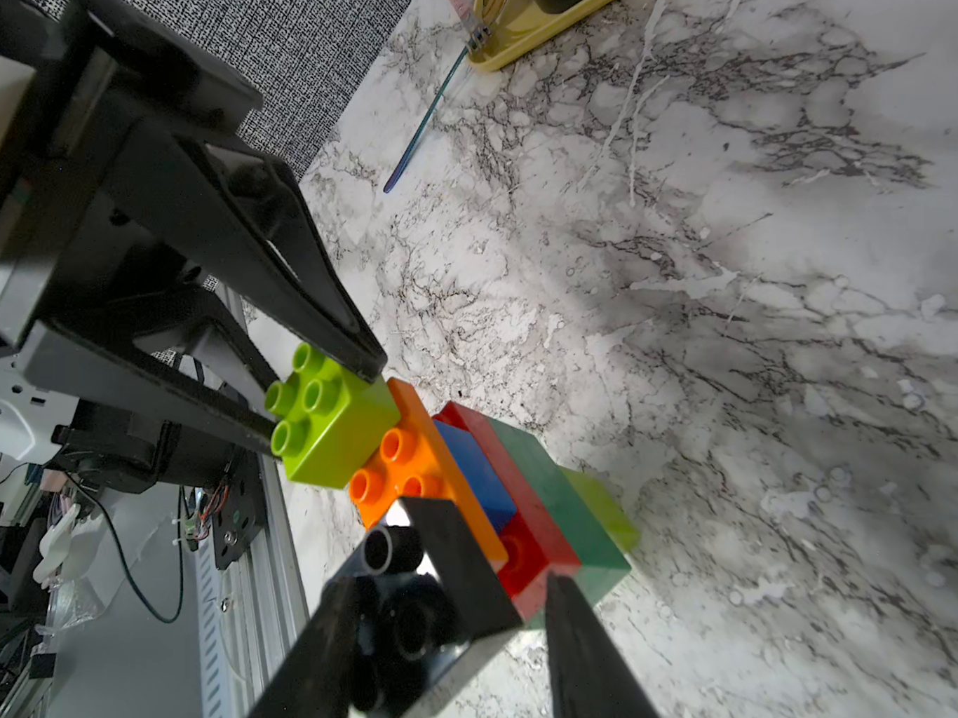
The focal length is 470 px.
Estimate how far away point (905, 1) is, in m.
0.199
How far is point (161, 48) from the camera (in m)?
0.115
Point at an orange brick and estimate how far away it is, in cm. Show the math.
Position in the image: (412, 467)
Edges: (363, 521), (457, 467)
Size in pixels = √((457 − 363)² + (521 − 467)²) = 108 px
Physical size ≈ 3.2 cm
Depth = focal length × physical size / size in pixels = 470 × 3.2 / 108 = 13.9 cm
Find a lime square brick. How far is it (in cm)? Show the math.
Position in the image: (337, 411)
Edges: (272, 385), (371, 453)
Size in pixels = √((371 − 272)² + (453 − 385)²) = 120 px
Physical size ≈ 3.7 cm
Depth = focal length × physical size / size in pixels = 470 × 3.7 / 120 = 14.5 cm
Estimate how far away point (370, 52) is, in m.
0.624
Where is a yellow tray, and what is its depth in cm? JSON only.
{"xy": [524, 26], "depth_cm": 36.6}
